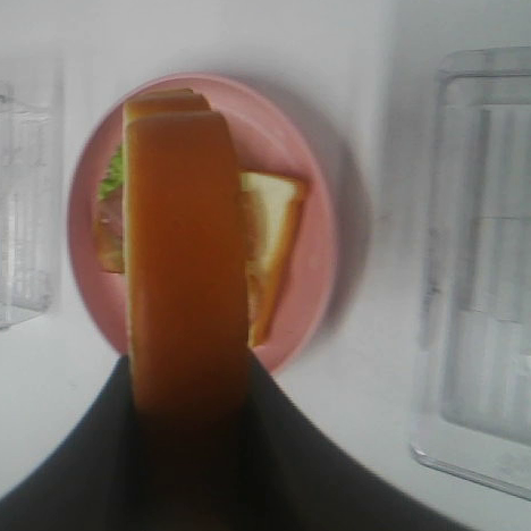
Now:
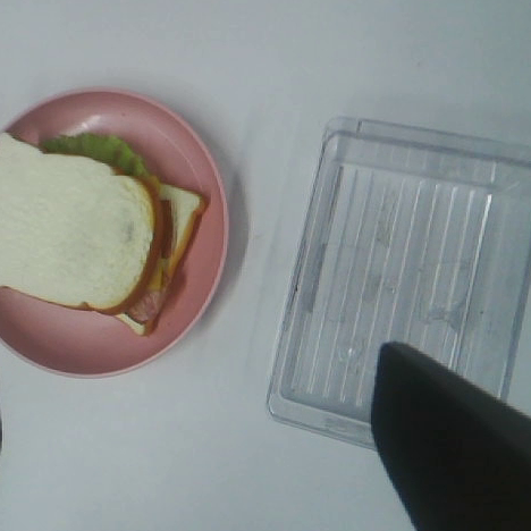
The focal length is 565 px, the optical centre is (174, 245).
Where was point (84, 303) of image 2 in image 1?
hidden
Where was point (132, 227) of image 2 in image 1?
hidden
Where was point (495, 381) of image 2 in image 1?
out of view
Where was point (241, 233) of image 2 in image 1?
[359, 215]
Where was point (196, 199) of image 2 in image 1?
[289, 185]
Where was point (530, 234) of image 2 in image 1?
out of view
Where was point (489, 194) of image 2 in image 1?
out of view
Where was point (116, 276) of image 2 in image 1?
hidden
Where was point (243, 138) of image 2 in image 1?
[349, 96]
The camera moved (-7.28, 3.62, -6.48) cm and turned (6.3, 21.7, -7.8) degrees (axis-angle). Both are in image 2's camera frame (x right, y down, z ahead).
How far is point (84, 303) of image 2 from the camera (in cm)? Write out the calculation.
In image 1: hidden, so can't triangulate
Depth ≈ 38.0 cm
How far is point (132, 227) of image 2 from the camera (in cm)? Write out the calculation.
In image 1: hidden, so can't triangulate
Depth ≈ 37.6 cm
